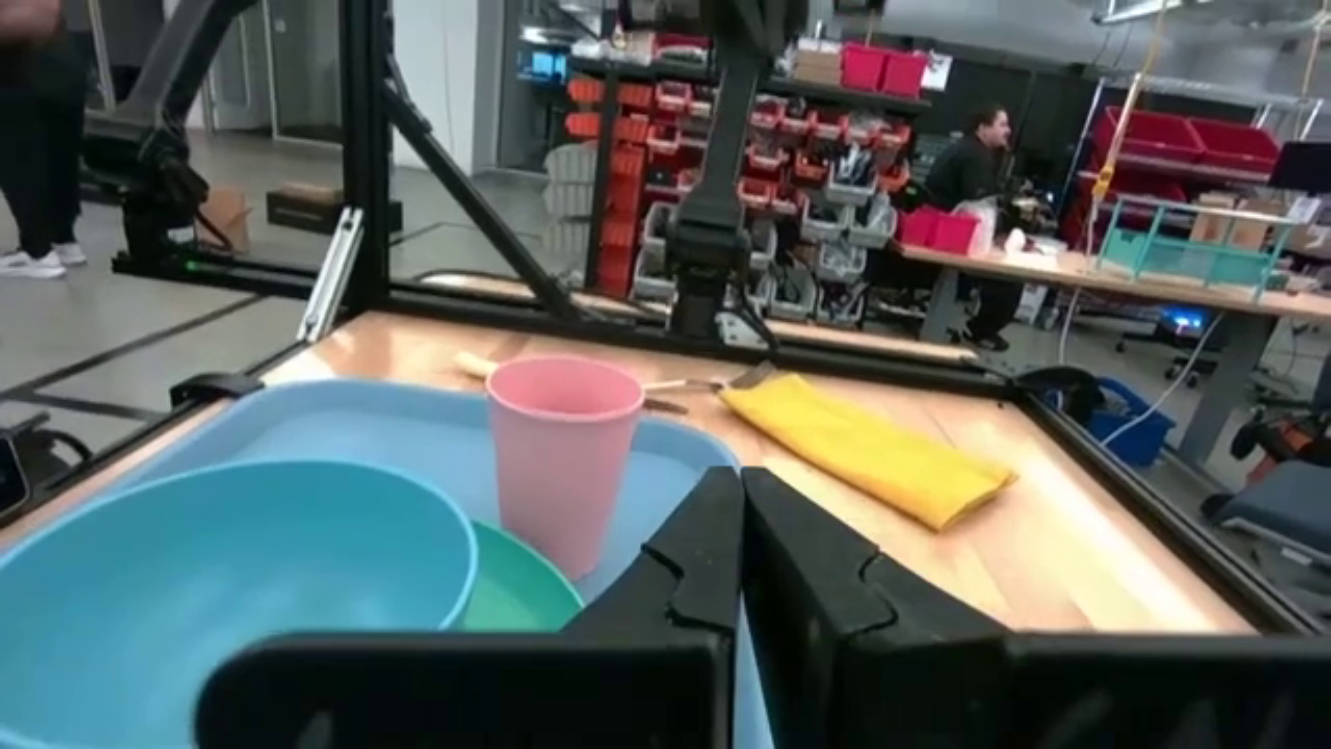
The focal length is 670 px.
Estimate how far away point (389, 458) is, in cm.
45.9
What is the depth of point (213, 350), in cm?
233.3
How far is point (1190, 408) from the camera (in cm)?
291.3
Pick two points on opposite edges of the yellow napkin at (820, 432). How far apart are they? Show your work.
Physical span ~ 23.8 cm
Edge pixels: (725, 391), (980, 502)
Span in pixels = sqrt((980 - 725)**2 + (502 - 391)**2) = 278 px
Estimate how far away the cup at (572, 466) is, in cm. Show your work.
Physical span ~ 6.5 cm
Edge pixels: (496, 446), (621, 480)
Span in pixels = sqrt((621 - 496)**2 + (480 - 446)**2) = 130 px
Depth = focal length * physical span / span in pixels = 670 * 6.5 / 130 = 33.5 cm
